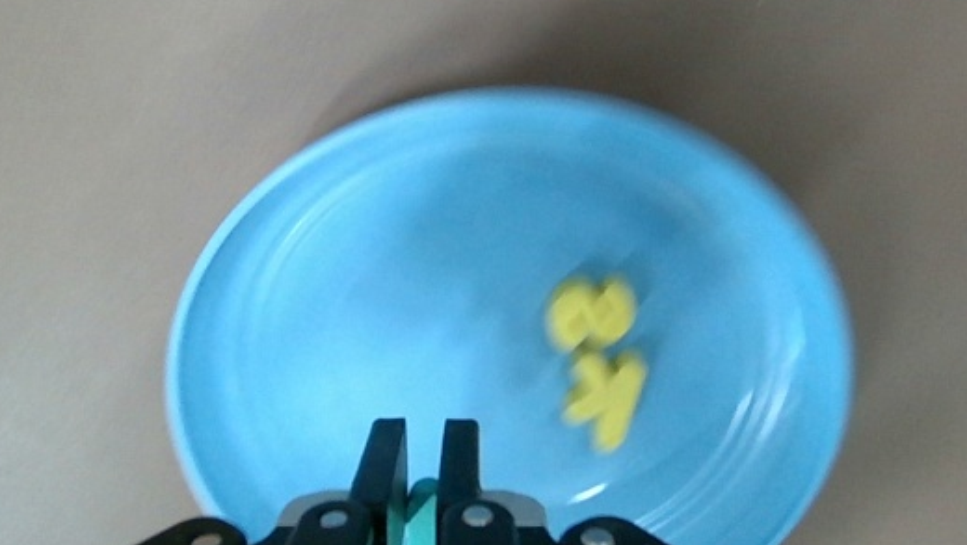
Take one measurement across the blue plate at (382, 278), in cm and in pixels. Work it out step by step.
Actual size ≈ 18.6 cm
Opposite edges: (183, 295), (848, 352)
Apparent size = √((848 - 183)² + (352 - 295)²) = 667 px
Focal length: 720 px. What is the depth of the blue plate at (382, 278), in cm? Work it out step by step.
Depth = focal length × actual size / apparent size = 720 × 18.6 / 667 = 20.1 cm
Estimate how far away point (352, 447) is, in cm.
23.5
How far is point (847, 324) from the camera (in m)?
0.23
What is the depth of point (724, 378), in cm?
22.3
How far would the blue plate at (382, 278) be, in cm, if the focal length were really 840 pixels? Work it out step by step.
Depth = focal length × actual size / apparent size = 840 × 18.6 / 667 = 23.4 cm
